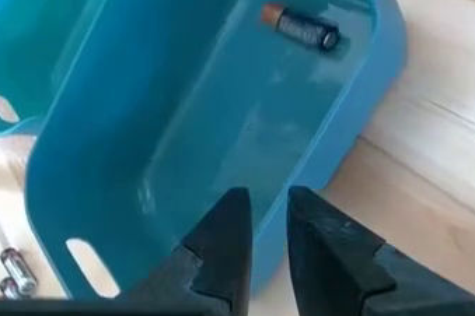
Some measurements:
The TCP reaches the dark battery at pixel 314,31 after a tool-frame translation of 0.037 m to the right, 0.022 m up and 0.147 m forward.
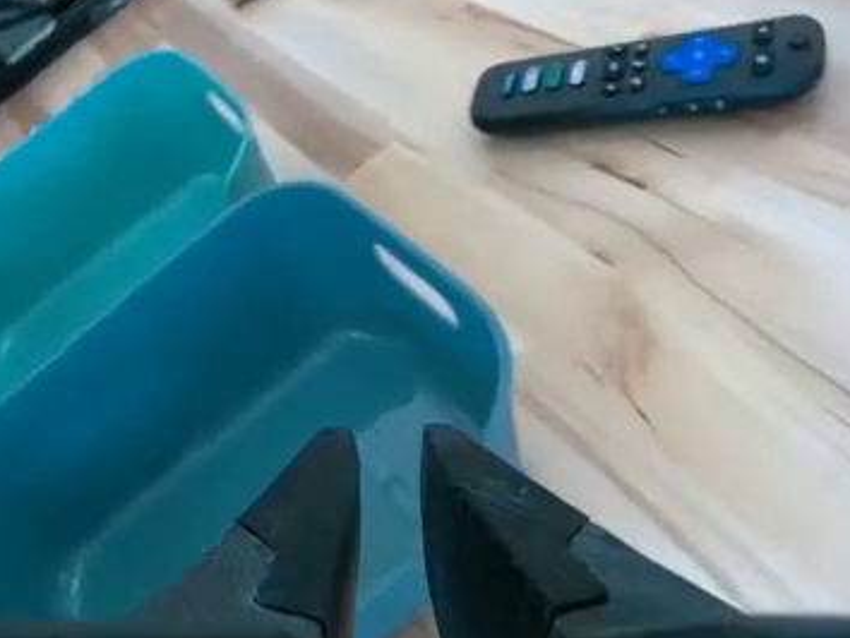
The TCP reaches the remote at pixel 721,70 after a tool-frame translation of 0.153 m to the right, 0.045 m up and 0.230 m forward.
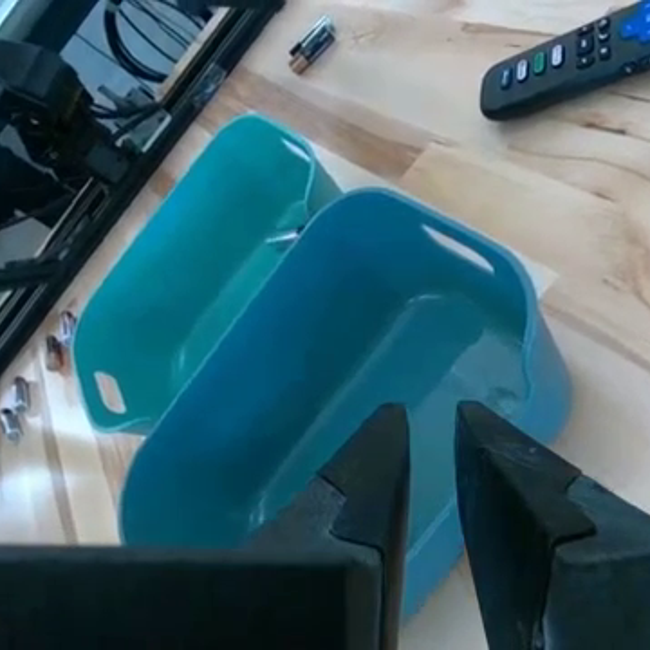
The TCP reaches the remote after a tool-frame translation of 0.127 m to the right, 0.093 m up and 0.231 m forward.
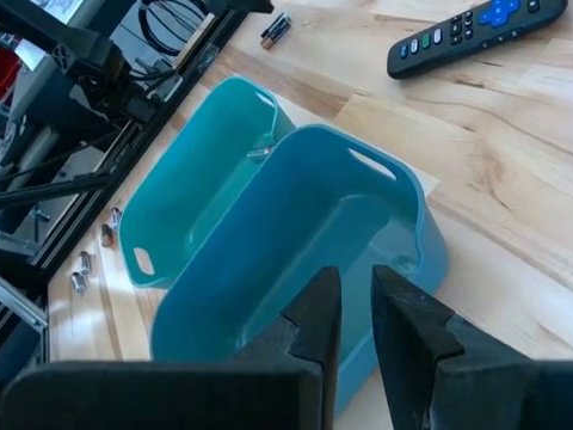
The TCP reaches the remote after a tool-frame translation of 0.125 m to the right, 0.093 m up and 0.232 m forward.
